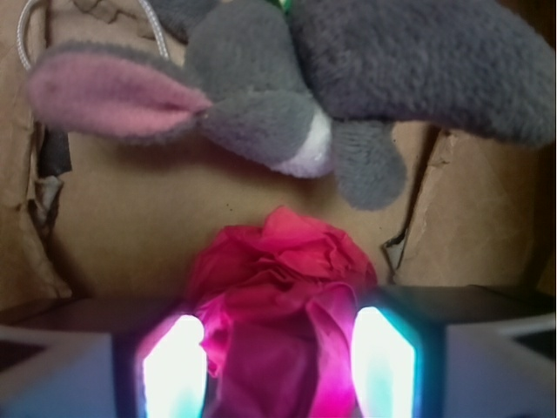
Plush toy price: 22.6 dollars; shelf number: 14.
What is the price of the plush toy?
22.6 dollars
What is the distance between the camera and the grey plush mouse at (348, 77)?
Roughly 4.4 centimeters.
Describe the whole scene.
A grey plush animal with a pink-lined ear lies on brown cardboard with torn edges, and a looped pale cord is near the top left. Below it, a crumpled bright red item sits between the gripper's two fingers, which have glowing, bluish-white patches.
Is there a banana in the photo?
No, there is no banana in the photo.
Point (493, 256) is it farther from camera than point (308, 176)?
Yes.
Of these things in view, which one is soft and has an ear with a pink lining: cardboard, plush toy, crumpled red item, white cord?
Plush
